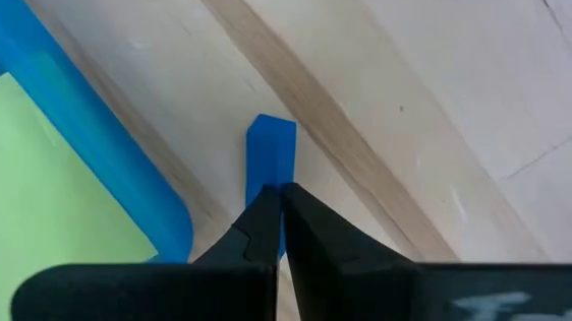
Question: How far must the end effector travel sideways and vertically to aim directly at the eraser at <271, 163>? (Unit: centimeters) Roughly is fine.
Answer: For a straight-on approach to the eraser at <271, 163>, shift the end effector 0cm to the left and 1cm up.

